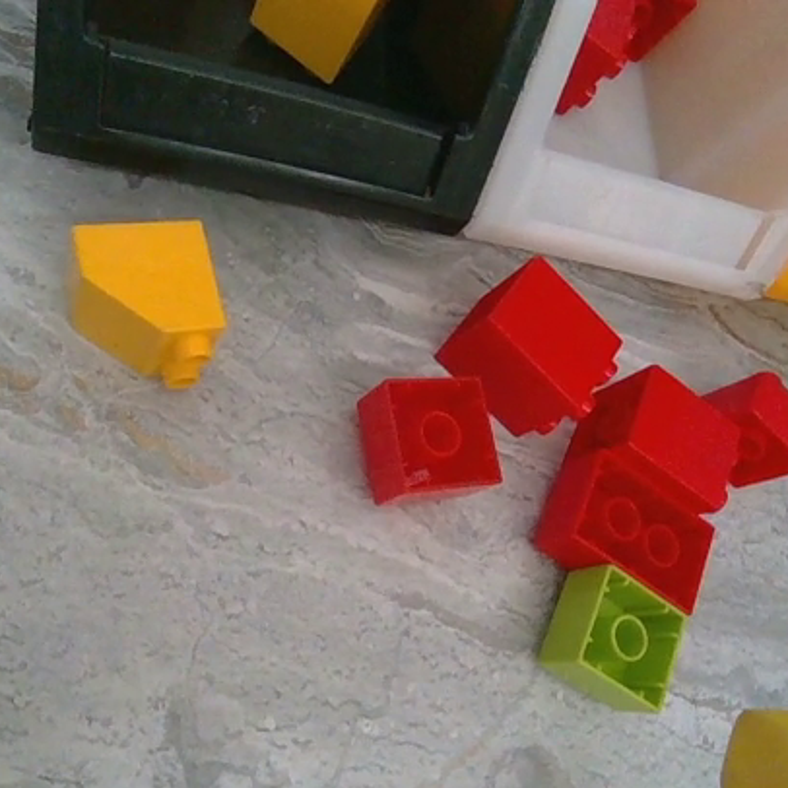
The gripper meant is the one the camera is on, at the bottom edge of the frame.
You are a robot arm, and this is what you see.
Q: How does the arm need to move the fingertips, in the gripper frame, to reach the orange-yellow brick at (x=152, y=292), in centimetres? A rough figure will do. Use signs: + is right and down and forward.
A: [-5, -3, 11]
